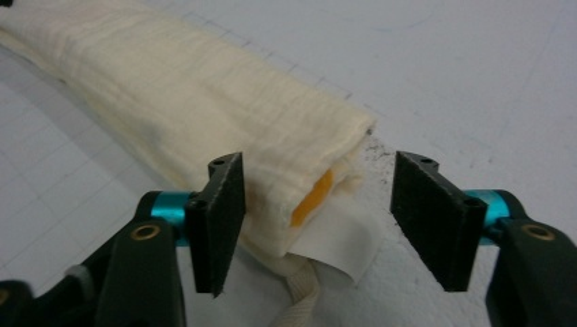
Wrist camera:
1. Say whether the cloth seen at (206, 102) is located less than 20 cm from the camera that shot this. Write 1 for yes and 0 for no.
1
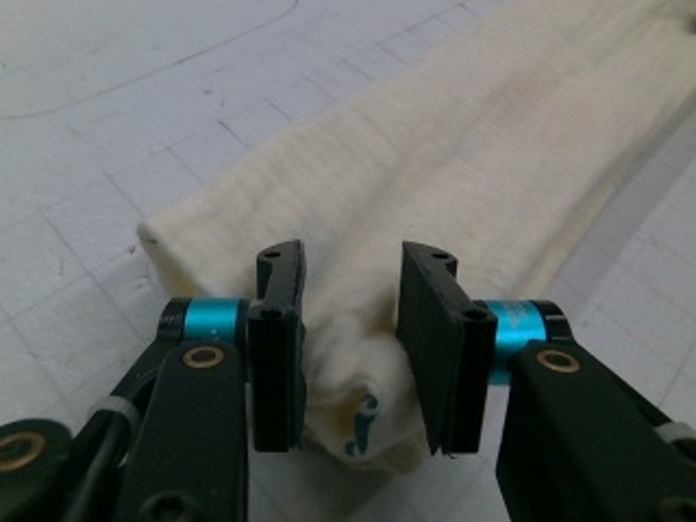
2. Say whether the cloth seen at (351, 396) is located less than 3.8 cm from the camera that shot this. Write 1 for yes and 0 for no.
0
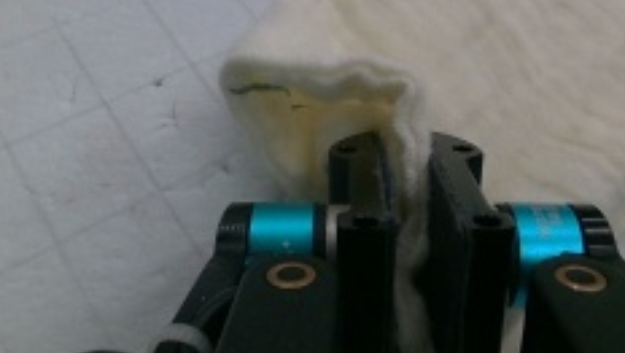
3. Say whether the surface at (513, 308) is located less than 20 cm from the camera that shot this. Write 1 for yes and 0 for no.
1
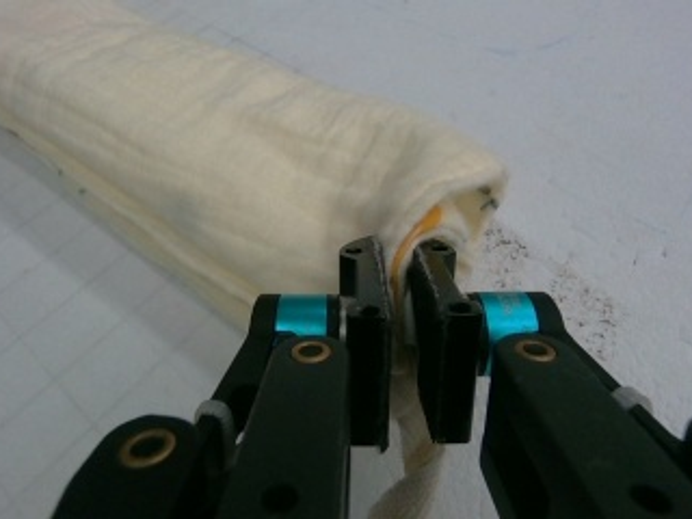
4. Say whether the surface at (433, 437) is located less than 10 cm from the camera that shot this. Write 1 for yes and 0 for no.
1
